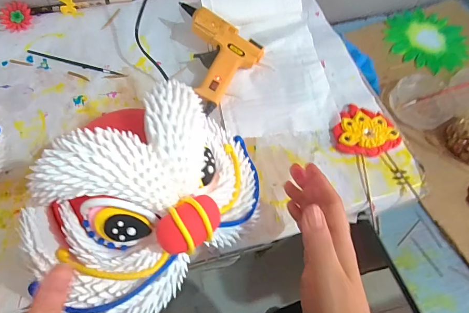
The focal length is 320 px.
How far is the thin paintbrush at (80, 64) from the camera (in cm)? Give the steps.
Opposite edges: (27, 51), (122, 75)
Actual size across the line of sight ≈ 14.7 cm
Size in pixels = sqrt((122 - 27)^2 + (75 - 51)^2) = 98 px
Distance from the camera = focal length * actual size / size in pixels = 320 * 14.7 / 98 = 48.0 cm
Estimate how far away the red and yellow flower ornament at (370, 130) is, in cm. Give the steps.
Opposite edges: (331, 133), (399, 133)
Actual size across the line of sight ≈ 8.9 cm
Size in pixels = 399 - 331 = 68 px
Distance from the camera = focal length * actual size / size in pixels = 320 * 8.9 / 68 = 41.9 cm
